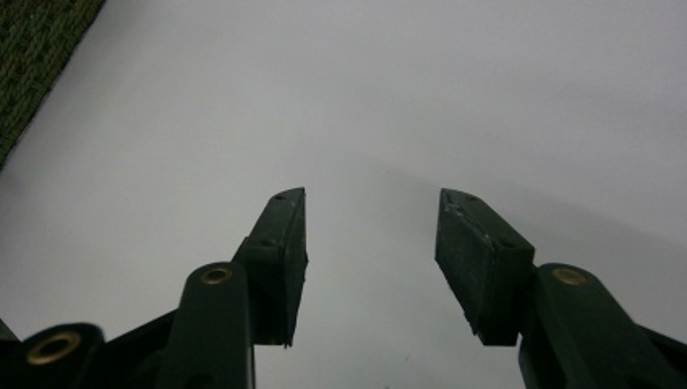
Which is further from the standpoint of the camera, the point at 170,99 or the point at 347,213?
the point at 170,99

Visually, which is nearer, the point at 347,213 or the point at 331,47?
the point at 347,213

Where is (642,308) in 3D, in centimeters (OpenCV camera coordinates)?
(12.6, 4.8, 14.7)

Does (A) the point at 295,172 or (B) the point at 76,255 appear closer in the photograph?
(A) the point at 295,172

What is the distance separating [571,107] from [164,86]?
268 mm

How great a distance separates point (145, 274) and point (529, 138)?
0.24 m

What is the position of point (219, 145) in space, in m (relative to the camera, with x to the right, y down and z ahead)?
(-0.083, -0.033, 0.237)

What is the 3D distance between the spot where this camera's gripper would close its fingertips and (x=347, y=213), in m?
0.09

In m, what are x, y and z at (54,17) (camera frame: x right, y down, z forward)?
(-0.232, -0.143, 0.282)

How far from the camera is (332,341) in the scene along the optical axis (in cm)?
18.4

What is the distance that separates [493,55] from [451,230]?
0.14m

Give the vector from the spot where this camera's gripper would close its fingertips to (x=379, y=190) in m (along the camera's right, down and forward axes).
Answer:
(0.012, -0.009, 0.083)

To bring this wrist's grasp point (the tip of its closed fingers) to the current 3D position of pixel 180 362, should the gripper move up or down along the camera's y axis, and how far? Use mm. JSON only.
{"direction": "down", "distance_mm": 17}

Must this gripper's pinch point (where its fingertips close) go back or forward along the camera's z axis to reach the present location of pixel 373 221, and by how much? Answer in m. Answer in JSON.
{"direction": "forward", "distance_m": 0.080}

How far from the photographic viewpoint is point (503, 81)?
7.39 inches

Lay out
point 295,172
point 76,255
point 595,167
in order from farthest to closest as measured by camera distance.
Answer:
point 76,255 → point 295,172 → point 595,167

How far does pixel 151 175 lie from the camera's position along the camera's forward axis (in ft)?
0.82

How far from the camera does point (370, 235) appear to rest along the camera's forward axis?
19.1 cm

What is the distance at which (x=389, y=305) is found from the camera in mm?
180

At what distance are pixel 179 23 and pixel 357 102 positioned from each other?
17.3 centimetres

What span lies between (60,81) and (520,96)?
362 millimetres

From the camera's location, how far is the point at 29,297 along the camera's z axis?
0.847ft

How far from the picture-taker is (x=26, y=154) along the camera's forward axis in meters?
0.30

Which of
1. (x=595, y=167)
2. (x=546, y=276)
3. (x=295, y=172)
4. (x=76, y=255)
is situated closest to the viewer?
(x=546, y=276)

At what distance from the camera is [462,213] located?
0.09 meters

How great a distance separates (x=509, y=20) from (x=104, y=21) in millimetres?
325

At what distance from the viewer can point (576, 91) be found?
175 mm
